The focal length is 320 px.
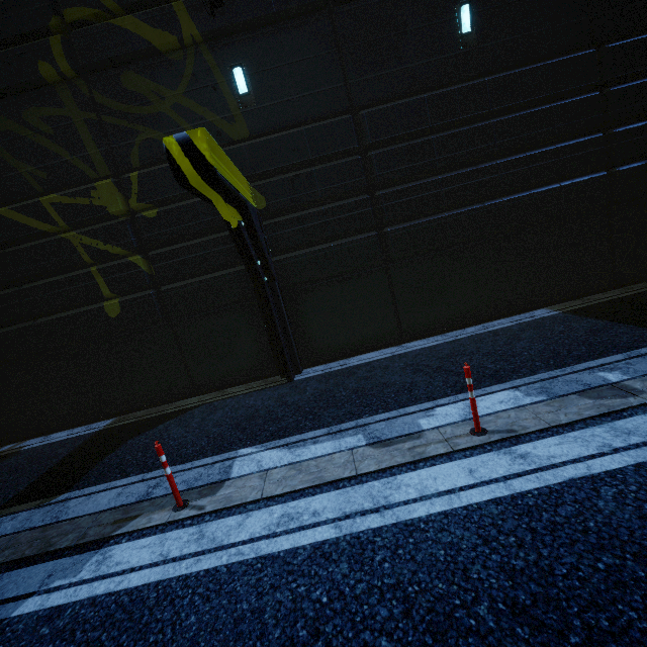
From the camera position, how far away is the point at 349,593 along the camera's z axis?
2680 millimetres

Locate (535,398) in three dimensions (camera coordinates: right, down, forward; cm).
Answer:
(313, 111, 478)

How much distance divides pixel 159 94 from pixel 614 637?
11.0 metres

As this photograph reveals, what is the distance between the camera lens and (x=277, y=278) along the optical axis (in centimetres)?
841

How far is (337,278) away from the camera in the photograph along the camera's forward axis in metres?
8.66

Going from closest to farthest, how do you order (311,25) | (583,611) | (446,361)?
(583,611) → (446,361) → (311,25)

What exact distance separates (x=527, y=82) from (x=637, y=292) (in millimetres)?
5819

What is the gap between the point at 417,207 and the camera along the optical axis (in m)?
8.19

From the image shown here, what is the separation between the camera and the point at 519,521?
2.93 metres

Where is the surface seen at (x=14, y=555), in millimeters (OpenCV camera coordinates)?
(-4043, 3037, 4234)

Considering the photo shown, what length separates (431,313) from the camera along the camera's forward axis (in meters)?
8.91

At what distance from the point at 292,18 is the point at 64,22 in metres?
5.27

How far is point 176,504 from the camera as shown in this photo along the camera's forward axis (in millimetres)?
4383

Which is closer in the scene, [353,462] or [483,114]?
[353,462]

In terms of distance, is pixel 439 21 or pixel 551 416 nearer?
pixel 551 416

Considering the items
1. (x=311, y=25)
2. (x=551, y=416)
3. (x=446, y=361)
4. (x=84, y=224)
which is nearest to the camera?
(x=551, y=416)

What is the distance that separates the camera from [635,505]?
2.79 m

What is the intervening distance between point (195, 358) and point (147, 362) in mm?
1338

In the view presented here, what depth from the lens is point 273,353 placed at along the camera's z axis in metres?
8.55

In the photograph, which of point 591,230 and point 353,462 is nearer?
point 353,462

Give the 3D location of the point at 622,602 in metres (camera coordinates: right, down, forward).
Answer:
(2.00, 1.87, 2.17)

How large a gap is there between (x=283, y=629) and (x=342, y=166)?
328 inches

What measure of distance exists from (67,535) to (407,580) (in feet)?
14.9
